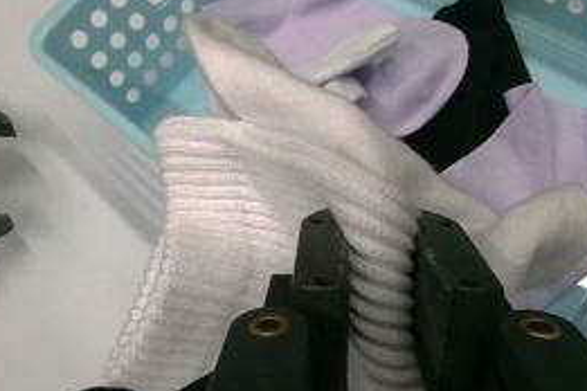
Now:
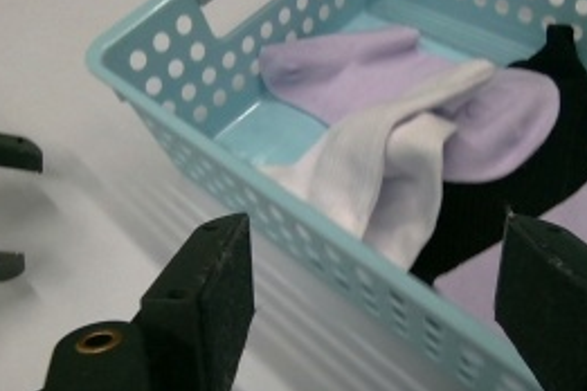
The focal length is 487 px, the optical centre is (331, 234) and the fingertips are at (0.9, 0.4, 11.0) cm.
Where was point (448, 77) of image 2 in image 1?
[357, 43]
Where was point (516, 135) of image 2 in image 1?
[423, 94]
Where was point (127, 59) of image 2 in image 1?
[68, 40]
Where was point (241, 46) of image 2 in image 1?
[181, 8]
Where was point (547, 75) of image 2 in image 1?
[459, 29]
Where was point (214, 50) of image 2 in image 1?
[154, 17]
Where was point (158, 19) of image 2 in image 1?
out of view
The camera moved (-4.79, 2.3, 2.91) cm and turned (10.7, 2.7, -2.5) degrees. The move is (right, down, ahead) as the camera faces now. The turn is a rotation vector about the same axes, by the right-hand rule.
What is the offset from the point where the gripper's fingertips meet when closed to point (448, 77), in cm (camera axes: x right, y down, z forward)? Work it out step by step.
Match in image 1: (357, 43)
Lens distortion: small
Without the rotation = (357, 43) rotated by (-10.7, -2.7, 2.5) degrees = (339, 143)
Disparity in x = 339 - 448 = -109 px
Pixels from centre = 339 - 331 = 8 px
Depth = (focal length × move right - pixels from centre × move ahead) / disparity = (487 × (-4.79) - 8 × 2.91) / (-109) = (-2332.73 - 23.28) / (-109) = -2356.01 / (-109) = 21.6 cm
Right of the camera = (x - centre x) × depth / focal length = (448 - 331) × 21.6 / 487 = 5.2 cm
Down from the camera = (y - centre y) × depth / focal length = (77 - 234) × 21.6 / 487 = -7.0 cm
Offset = (right, down, depth) - fingertips = (5.2, -7.0, 21.6) - (0.9, 0.4, 11.0) = (4.3, -7.4, 10.6) cm
Between the fingers? no
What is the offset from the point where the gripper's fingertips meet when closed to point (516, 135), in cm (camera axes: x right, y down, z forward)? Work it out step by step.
Match in image 1: (423, 94)
Lens distortion: small
Without the rotation = (423, 94) rotated by (-10.7, -2.7, 2.5) degrees = (400, 193)
Disparity in x = 400 - 516 = -116 px
Pixels from centre = 400 - 331 = 69 px
Depth = (focal length × move right - pixels from centre × move ahead) / disparity = (487 × (-4.79) - 69 × 2.91) / (-116) = (-2332.73 - 200.79) / (-116) = -2533.52 / (-116) = 21.8 cm
Right of the camera = (x - centre x) × depth / focal length = (516 - 331) × 21.8 / 487 = 8.3 cm
Down from the camera = (y - centre y) × depth / focal length = (135 - 234) × 21.8 / 487 = -4.4 cm
Offset = (right, down, depth) - fingertips = (8.3, -4.4, 21.8) - (0.9, 0.4, 11.0) = (7.4, -4.8, 10.8) cm
Between the fingers? no
